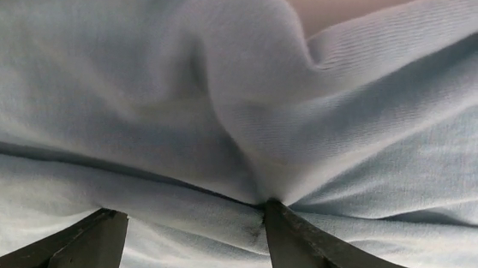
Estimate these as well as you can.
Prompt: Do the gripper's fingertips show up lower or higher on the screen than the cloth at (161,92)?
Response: lower

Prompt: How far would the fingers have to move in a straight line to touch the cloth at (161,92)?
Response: 6.1 cm

